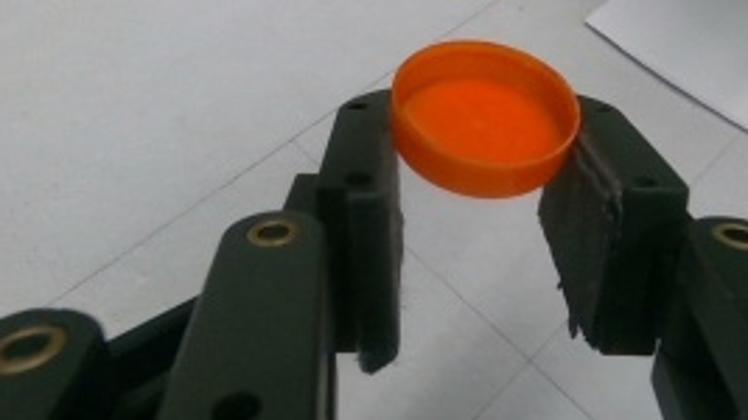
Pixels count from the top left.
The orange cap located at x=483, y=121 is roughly 3cm across.
